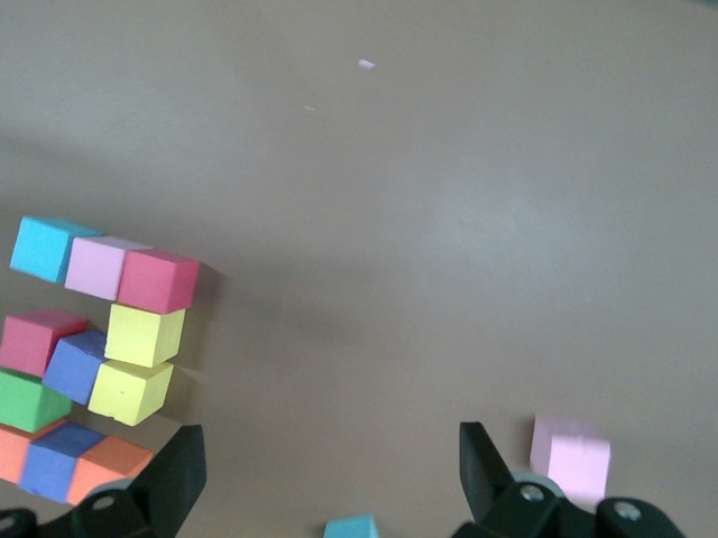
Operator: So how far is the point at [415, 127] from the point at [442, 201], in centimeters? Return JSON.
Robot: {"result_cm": 9}
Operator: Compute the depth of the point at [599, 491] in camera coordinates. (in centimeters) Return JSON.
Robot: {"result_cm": 45}
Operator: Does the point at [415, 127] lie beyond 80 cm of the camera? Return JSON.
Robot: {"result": false}
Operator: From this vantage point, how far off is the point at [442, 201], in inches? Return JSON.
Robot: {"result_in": 20}
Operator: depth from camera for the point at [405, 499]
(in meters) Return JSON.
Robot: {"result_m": 0.53}
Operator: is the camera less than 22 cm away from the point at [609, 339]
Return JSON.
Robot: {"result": false}
